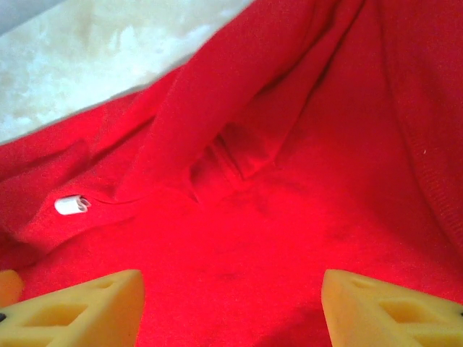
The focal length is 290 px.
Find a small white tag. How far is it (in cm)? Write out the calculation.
Location: (73, 206)
Edges: (70, 195), (73, 214)
Apparent span = √((73 - 70)² + (214 - 195)²) = 19 px
Real span ≈ 1.2 cm
Depth = focal length × real span / apparent span = 290 × 1.2 / 19 = 18.3 cm
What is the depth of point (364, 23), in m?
0.141
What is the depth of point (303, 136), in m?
0.150
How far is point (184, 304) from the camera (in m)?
0.172
